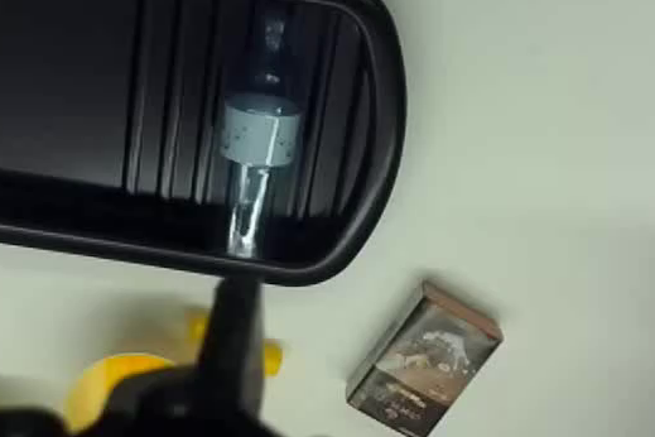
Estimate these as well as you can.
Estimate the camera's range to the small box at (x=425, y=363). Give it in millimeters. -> 476 mm.
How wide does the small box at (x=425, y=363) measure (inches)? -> 2.1 in.
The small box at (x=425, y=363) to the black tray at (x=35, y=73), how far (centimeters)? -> 24.2 cm.
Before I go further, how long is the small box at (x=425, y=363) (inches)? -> 3.1 in.
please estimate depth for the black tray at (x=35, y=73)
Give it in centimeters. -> 44.9 cm.
